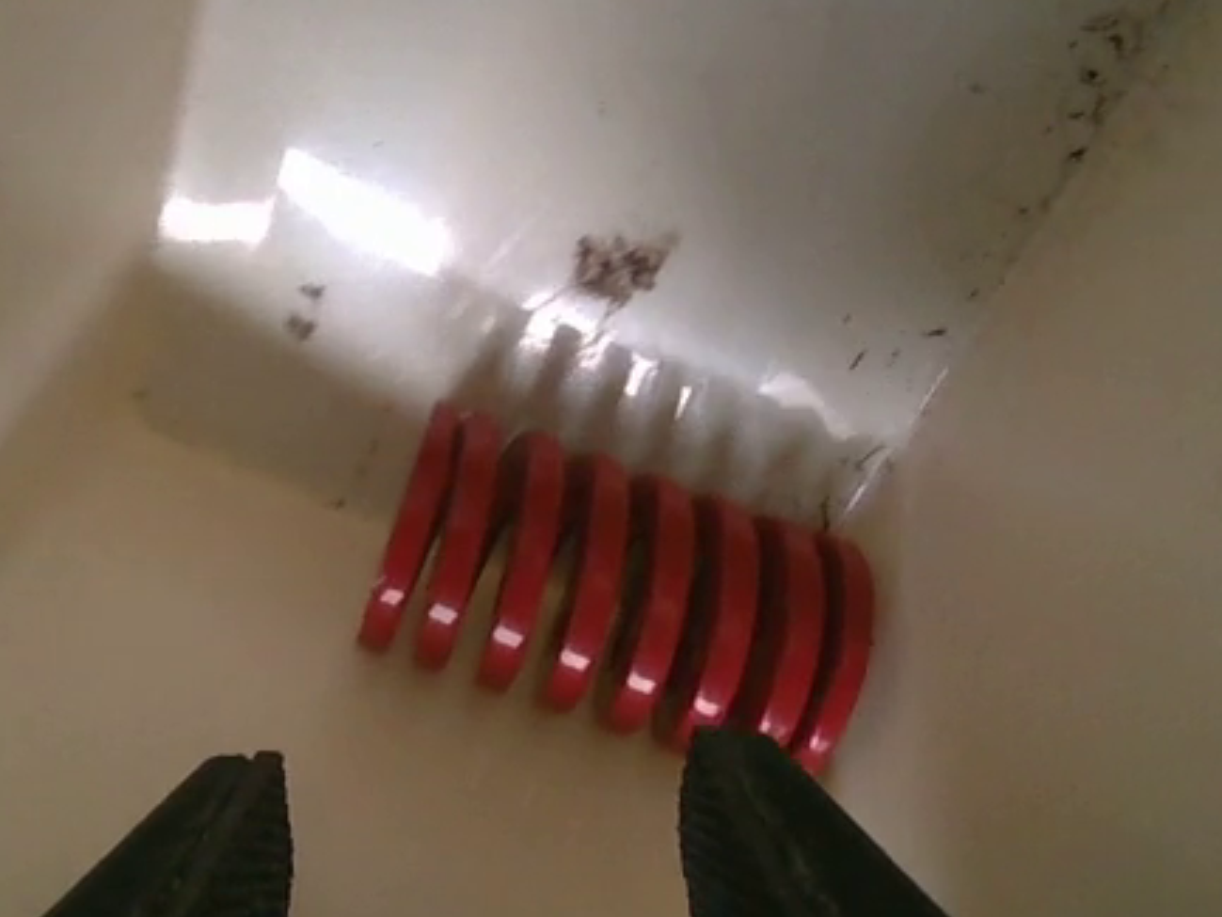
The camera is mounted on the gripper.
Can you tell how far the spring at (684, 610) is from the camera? 116 millimetres.
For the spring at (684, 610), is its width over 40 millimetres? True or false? False.
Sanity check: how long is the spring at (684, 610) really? 53 millimetres.
